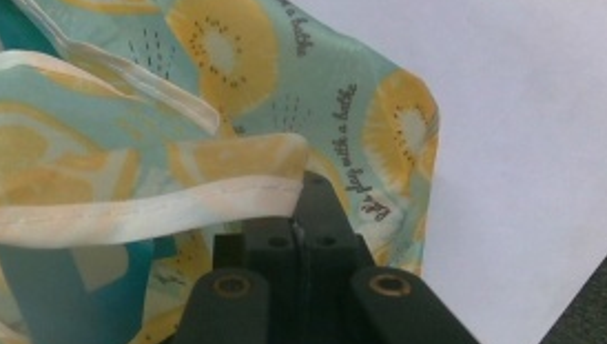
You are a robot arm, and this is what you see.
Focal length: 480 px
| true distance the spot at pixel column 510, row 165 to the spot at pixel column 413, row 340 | 309 millimetres |
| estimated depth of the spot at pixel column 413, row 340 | 62 millimetres |
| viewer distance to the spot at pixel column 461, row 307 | 337 millimetres |
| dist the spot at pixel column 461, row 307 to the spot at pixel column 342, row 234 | 281 millimetres |
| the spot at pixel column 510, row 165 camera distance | 344 millimetres |
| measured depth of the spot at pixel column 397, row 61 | 344 millimetres |
